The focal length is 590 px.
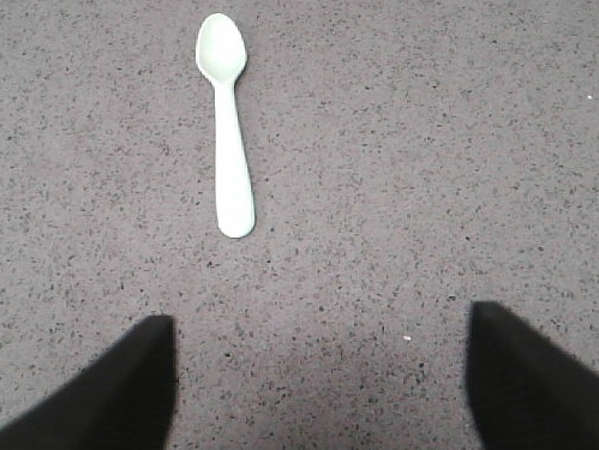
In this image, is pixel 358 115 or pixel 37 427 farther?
pixel 358 115

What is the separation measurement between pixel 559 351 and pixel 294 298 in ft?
0.781

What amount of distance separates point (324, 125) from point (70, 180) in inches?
6.21

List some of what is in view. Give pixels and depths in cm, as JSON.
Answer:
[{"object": "spoon", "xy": [226, 129], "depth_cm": 36.2}]

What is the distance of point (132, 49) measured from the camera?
1.311ft

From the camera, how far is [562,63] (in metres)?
0.394

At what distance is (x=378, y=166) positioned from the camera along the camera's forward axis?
0.363 metres

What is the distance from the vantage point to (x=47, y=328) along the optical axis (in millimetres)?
326

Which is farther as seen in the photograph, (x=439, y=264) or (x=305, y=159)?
(x=305, y=159)

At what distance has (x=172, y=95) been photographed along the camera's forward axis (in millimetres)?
385

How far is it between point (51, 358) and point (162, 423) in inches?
10.53

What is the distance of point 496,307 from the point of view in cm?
11.5

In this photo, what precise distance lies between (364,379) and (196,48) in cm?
23.5

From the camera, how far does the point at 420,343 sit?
0.320 metres

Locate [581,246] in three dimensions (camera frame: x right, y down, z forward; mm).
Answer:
(163, 12, 342)

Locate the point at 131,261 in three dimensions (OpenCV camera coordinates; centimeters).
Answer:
(-9.4, 2.0, 34.0)

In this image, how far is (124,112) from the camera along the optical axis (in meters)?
0.380

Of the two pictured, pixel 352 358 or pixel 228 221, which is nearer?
pixel 352 358
